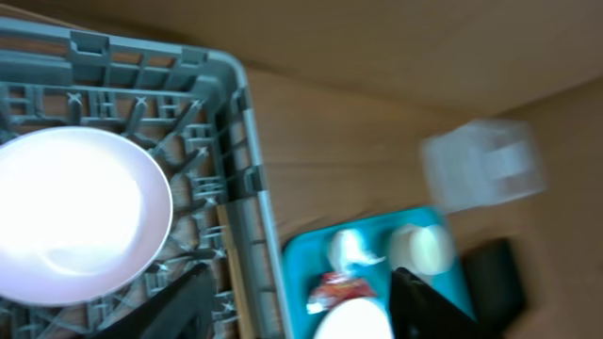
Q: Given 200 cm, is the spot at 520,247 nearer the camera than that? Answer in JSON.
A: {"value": true}
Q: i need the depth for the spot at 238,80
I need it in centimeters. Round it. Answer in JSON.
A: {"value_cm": 36}
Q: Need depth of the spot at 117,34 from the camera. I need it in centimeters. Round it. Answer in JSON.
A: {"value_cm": 38}
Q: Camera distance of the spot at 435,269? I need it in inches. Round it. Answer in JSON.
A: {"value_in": 19}
